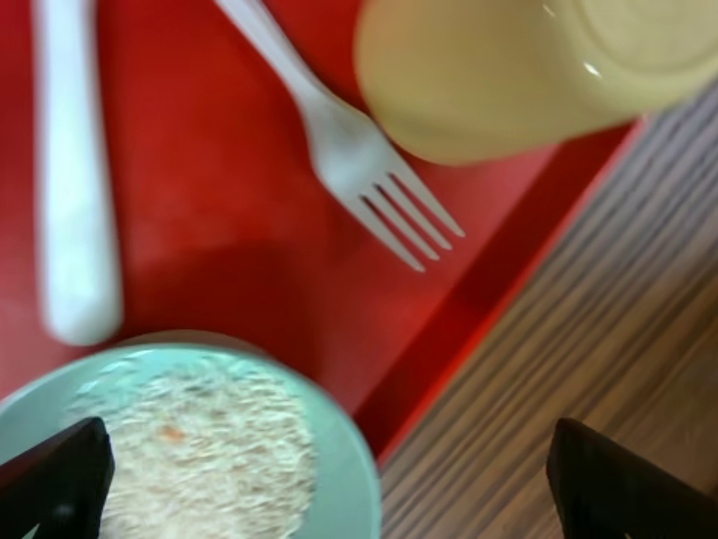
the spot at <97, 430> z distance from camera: 8.8 centimetres
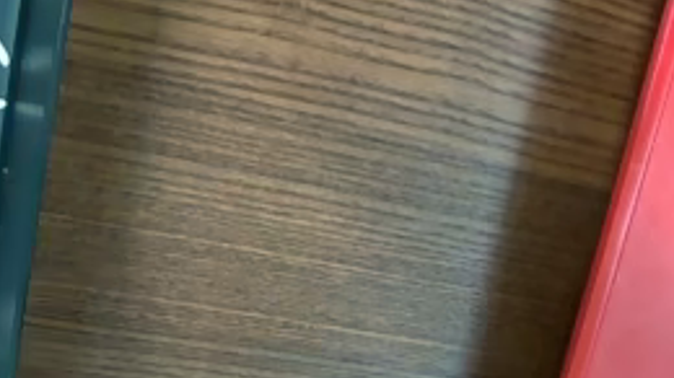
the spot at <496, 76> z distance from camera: 19.4 centimetres
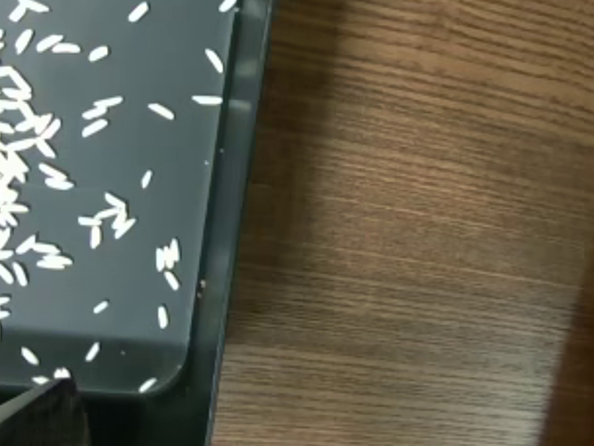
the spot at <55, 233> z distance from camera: 18.0 centimetres
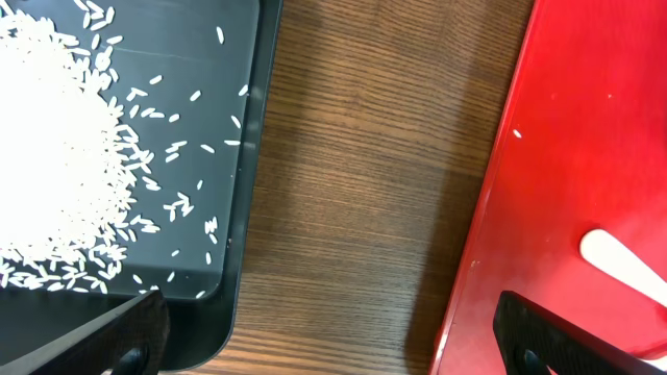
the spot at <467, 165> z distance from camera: 19.6 centimetres
